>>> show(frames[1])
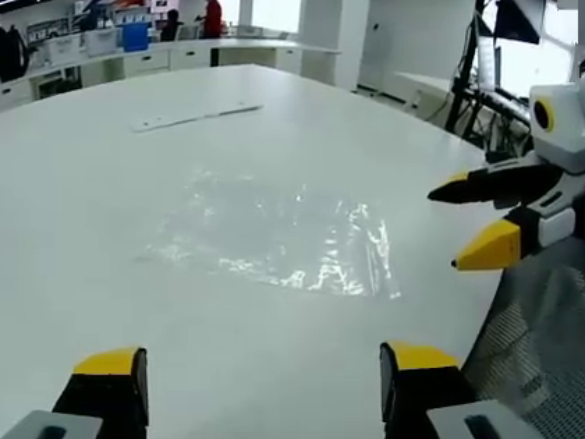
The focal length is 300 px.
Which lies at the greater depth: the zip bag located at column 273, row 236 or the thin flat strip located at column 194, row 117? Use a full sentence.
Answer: Comparing the zip bag located at column 273, row 236 with the thin flat strip located at column 194, row 117, the object at greater depth is the thin flat strip.
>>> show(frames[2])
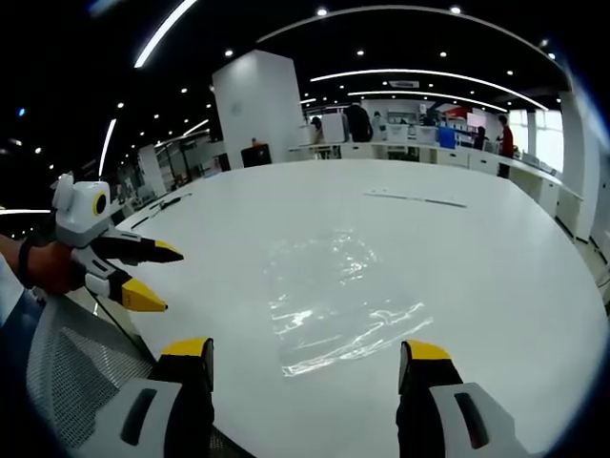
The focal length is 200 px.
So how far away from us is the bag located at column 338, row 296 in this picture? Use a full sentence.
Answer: In this image, the depth of the bag located at column 338, row 296 is roughly 24 centimetres.
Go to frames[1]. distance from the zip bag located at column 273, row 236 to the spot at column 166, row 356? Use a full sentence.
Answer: As the crow flies, the zip bag located at column 273, row 236 to the spot at column 166, row 356 is 16 centimetres.
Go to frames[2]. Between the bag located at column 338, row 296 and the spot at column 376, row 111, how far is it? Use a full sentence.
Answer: The estimated distance from the bag located at column 338, row 296 to the spot at column 376, row 111 is 656 centimetres.
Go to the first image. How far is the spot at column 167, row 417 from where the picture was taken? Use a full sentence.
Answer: By my estimate, the spot at column 167, row 417 is 14 centimetres from the camera.
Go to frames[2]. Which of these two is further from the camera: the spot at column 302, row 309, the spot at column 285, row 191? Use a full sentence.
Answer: Between the spot at column 302, row 309 and the spot at column 285, row 191, the one lying at greater depth is the spot at column 285, row 191.
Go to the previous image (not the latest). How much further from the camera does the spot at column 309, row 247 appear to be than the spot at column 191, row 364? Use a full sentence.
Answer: Taking the spot at column 191, row 364 as the reference, the spot at column 309, row 247 is farther away by 11 centimetres.
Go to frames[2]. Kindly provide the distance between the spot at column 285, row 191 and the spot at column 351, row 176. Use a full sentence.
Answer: As the crow flies, the spot at column 285, row 191 to the spot at column 351, row 176 is 27 centimetres.
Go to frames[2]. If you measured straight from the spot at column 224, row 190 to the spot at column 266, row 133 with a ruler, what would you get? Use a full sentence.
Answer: The spot at column 224, row 190 and the spot at column 266, row 133 are 200 centimetres apart.
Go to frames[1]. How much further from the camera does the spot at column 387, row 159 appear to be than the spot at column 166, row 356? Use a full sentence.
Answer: The difference in camera distance, the spot at column 387, row 159 minus the spot at column 166, row 356, is 33 centimetres.
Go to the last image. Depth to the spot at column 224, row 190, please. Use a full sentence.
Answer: From the lens, the spot at column 224, row 190 is about 88 centimetres away.
